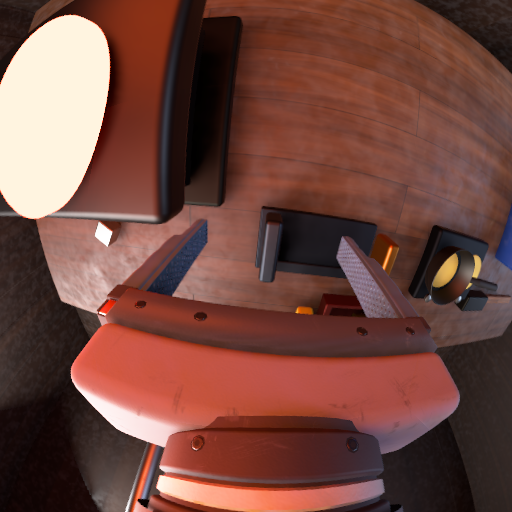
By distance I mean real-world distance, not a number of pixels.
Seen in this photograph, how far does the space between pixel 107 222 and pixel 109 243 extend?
0.050 meters

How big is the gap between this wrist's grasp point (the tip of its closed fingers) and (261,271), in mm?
188

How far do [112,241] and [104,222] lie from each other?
0.052m

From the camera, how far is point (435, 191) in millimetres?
362

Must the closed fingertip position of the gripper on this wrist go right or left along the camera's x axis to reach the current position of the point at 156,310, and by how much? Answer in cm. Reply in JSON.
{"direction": "left", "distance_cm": 5.3}

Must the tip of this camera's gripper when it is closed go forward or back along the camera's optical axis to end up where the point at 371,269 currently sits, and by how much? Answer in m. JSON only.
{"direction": "back", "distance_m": 0.066}

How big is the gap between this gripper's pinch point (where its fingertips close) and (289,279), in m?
0.292

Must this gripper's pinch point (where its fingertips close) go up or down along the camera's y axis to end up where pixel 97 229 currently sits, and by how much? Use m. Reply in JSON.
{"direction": "up", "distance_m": 0.045}

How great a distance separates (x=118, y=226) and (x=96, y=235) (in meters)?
0.063

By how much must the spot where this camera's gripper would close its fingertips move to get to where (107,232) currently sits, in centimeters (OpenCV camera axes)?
(-35.6, -3.7, 21.3)

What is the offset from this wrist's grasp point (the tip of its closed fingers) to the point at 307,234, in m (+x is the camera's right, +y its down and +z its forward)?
(0.082, -0.025, 0.210)

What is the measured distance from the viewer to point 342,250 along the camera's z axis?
19.4cm

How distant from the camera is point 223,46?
249 mm

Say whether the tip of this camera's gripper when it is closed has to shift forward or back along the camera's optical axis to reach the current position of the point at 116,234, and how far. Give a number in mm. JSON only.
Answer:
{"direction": "forward", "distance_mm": 240}

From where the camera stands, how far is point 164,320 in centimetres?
6.8

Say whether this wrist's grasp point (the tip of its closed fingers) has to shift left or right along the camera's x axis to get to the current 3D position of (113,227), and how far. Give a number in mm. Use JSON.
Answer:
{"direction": "left", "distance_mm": 344}

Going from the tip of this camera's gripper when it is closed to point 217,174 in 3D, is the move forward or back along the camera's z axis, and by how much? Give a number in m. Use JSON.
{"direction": "forward", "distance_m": 0.149}

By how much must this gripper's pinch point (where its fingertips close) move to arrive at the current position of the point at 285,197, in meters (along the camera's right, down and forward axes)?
(0.039, -0.095, 0.199)

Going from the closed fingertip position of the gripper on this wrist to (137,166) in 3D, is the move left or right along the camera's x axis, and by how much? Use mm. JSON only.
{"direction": "left", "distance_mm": 123}

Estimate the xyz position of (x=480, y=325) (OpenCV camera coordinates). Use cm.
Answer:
(93.3, 28.9, 53.5)
